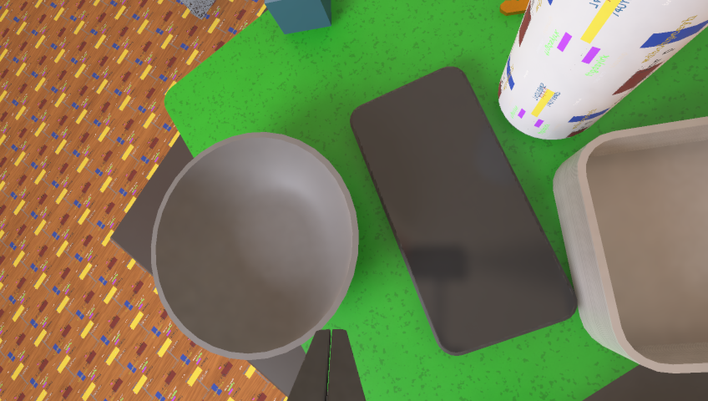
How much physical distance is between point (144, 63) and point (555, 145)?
5.567 ft

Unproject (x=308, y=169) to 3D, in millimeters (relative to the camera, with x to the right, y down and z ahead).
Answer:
(-25, -17, 198)

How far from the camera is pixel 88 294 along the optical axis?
1353 mm

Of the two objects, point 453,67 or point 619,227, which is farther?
point 453,67

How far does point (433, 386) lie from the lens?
0.183 meters

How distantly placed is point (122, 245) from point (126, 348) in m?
1.333

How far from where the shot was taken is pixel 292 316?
7.55 inches

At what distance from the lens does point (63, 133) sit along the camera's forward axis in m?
1.511

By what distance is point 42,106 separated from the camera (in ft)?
5.123

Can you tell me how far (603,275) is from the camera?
0.146 metres

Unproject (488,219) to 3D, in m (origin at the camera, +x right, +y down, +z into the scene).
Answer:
(0.069, 0.010, 0.183)

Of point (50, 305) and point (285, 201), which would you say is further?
point (50, 305)

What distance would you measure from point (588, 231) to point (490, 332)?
0.065m

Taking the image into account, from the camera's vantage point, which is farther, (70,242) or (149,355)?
(70,242)

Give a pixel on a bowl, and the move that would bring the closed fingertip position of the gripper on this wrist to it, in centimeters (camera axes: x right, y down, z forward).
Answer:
[255, 246], offset (-5.0, -2.6, 6.9)

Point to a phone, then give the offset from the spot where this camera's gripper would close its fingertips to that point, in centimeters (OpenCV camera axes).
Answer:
(460, 215), offset (6.4, -4.6, 4.2)

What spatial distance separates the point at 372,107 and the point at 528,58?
0.287 ft

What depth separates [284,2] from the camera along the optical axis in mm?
207

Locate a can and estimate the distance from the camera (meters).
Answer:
[589,58], 0.117 meters

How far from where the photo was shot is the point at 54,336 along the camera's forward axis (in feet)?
4.449
